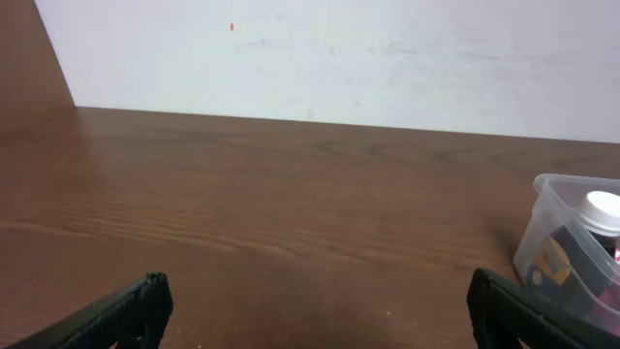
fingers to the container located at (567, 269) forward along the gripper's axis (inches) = 4
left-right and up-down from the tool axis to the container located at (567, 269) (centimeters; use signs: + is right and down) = (20, 10)
